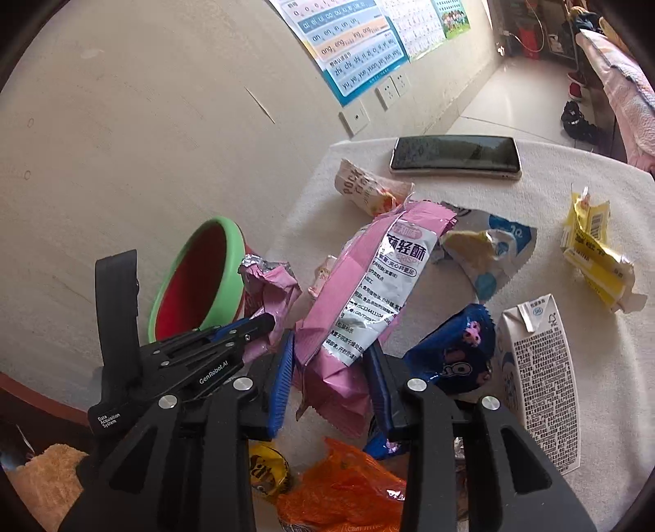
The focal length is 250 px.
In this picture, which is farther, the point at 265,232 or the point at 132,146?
the point at 265,232

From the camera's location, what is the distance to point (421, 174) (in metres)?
0.263

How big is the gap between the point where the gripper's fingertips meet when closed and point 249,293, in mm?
127

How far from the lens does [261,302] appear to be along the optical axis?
227 millimetres

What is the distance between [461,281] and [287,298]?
0.155m

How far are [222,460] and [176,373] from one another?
3.93 inches

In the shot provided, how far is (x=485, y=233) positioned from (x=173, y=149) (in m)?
0.541

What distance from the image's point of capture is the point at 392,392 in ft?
0.241

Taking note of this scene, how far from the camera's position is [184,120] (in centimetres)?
37.7

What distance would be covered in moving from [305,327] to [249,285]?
0.438 ft

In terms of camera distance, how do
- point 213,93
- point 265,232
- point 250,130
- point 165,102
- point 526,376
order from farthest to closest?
point 265,232, point 250,130, point 213,93, point 165,102, point 526,376

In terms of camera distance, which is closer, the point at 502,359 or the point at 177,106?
the point at 502,359

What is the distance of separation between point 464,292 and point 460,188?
0.397 ft

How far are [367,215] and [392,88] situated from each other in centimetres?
69.0

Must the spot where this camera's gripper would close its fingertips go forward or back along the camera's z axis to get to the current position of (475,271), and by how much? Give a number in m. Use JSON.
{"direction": "forward", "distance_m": 0.048}

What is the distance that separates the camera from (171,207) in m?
0.449

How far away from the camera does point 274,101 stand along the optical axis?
1.549ft

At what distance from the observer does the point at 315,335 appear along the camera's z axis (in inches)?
4.09

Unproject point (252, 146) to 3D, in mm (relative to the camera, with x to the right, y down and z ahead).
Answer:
(-173, -296, 502)

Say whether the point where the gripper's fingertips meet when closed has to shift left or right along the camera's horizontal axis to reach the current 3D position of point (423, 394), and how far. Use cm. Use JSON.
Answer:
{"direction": "right", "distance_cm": 2.9}

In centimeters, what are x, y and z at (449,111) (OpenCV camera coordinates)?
(54.9, -74.6, 86.3)

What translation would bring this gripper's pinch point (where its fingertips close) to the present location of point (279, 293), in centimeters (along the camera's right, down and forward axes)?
(-4.5, -2.1, 9.4)

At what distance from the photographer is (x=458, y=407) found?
0.214 ft

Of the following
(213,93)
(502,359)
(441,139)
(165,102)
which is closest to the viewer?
(502,359)

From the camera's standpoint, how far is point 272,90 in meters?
0.455

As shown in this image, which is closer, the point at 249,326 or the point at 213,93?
the point at 249,326

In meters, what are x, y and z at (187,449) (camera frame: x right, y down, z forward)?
(-0.042, 0.052, 0.054)
